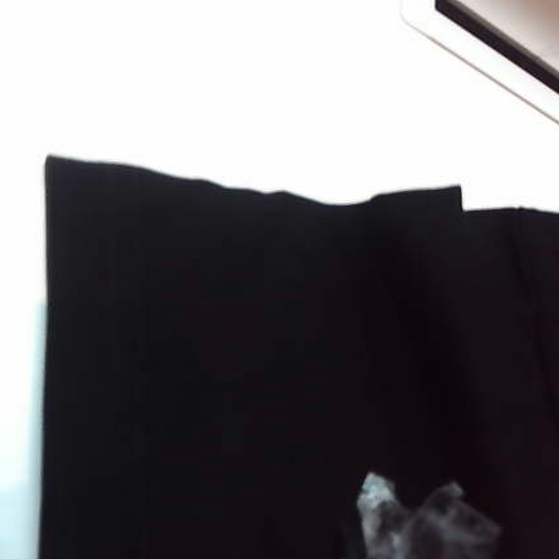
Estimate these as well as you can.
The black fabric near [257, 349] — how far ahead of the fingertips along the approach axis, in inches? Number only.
2.3
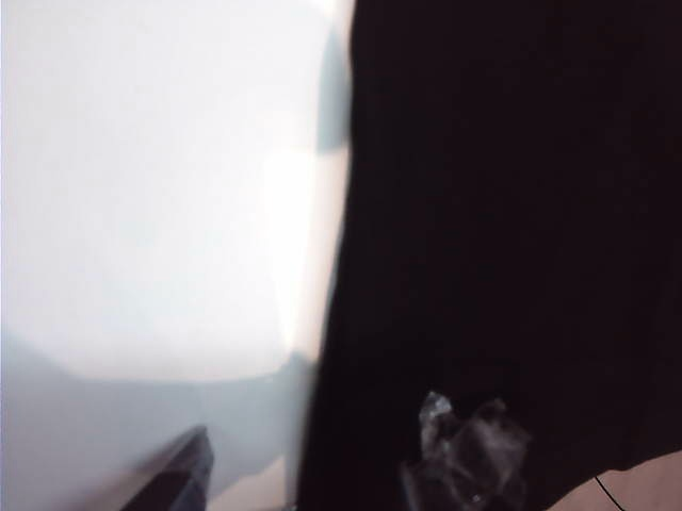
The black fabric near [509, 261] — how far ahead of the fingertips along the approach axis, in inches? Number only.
2.2
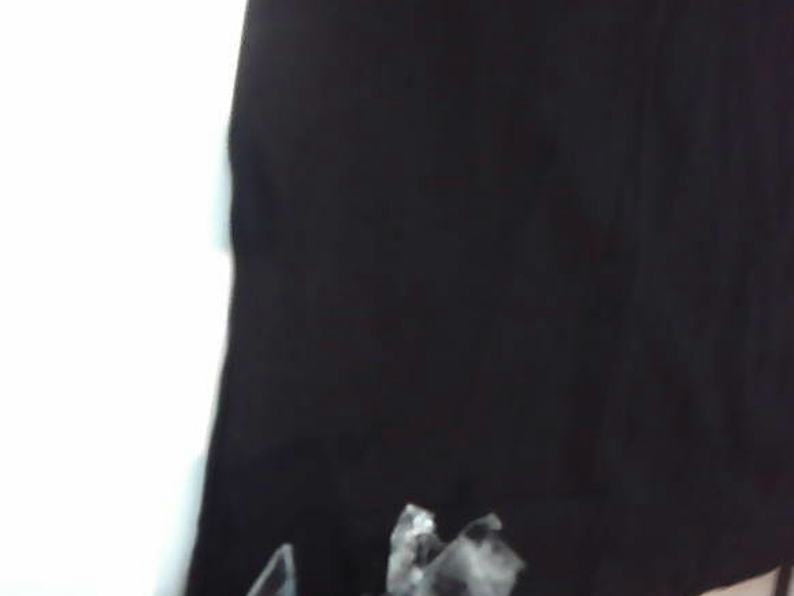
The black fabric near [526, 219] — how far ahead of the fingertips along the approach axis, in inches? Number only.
4.0
